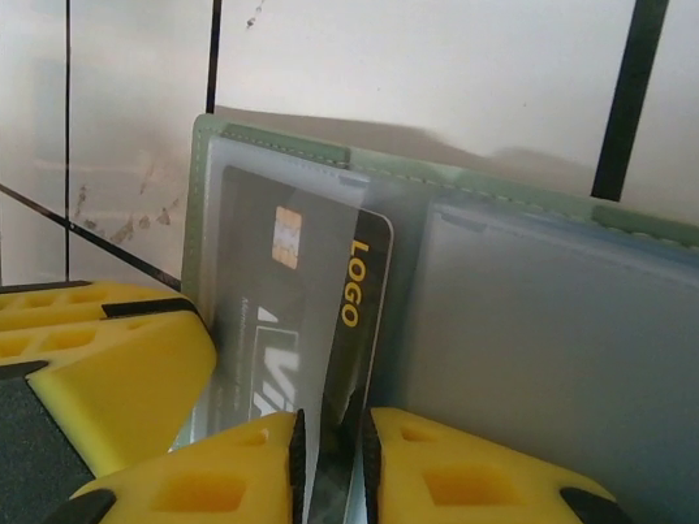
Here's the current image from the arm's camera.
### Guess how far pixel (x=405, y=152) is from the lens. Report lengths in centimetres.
9.5cm

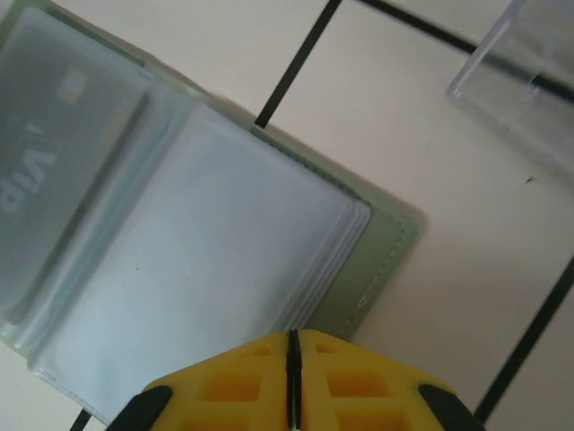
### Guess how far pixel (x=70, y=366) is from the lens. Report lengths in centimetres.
10.9cm

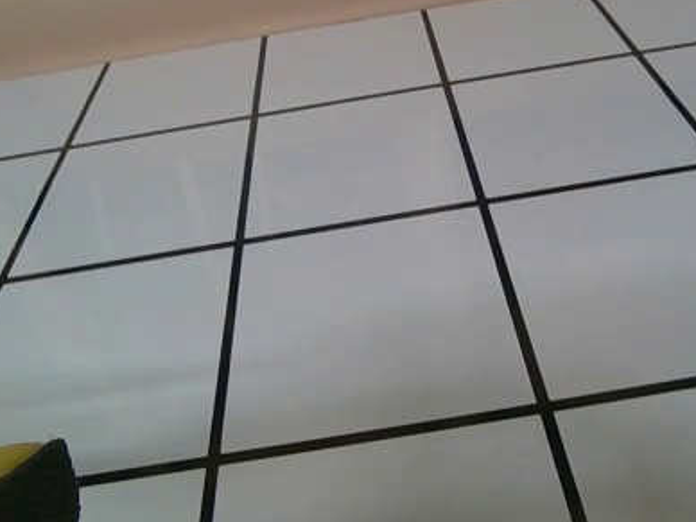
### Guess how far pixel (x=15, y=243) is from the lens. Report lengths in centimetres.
31.7cm

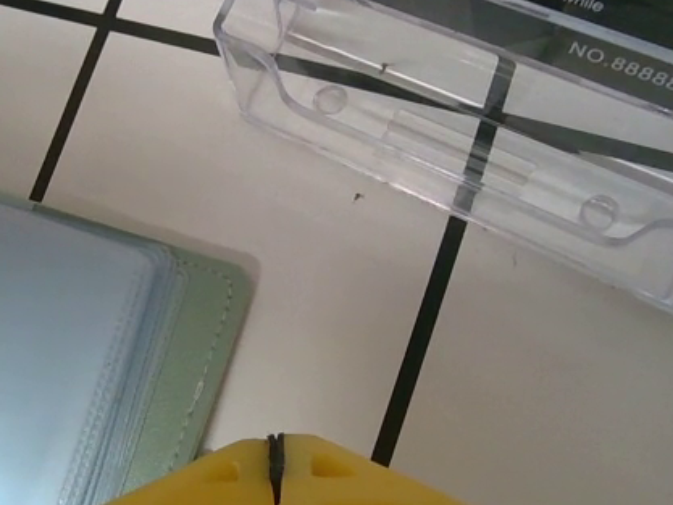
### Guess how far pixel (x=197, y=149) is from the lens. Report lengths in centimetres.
14.9cm

